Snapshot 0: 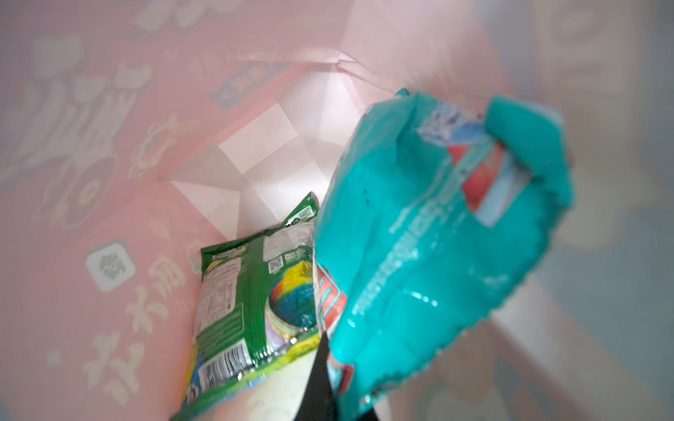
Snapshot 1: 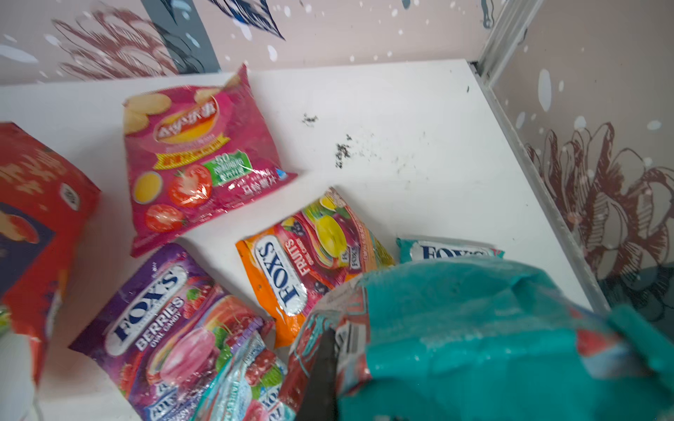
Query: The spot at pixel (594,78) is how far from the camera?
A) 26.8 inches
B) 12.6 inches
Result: B)
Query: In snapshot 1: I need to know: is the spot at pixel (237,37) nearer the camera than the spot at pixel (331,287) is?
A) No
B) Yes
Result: A)
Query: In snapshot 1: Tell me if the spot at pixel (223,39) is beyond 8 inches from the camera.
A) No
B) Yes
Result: B)
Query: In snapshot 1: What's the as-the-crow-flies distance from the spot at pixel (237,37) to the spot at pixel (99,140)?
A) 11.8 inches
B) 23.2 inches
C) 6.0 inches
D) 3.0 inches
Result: A)
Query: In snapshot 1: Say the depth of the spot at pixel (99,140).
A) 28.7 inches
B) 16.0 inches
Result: B)
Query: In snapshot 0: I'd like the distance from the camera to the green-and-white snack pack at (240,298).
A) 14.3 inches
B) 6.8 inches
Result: B)
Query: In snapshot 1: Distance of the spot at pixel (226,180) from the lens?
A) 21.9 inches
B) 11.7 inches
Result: B)
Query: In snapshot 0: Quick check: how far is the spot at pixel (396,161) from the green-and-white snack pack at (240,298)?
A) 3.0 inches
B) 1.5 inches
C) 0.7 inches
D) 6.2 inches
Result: D)
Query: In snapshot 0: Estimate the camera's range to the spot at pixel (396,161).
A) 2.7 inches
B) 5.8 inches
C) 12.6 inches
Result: A)
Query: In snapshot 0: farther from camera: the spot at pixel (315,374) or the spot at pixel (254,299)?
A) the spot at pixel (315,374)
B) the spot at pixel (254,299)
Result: B)
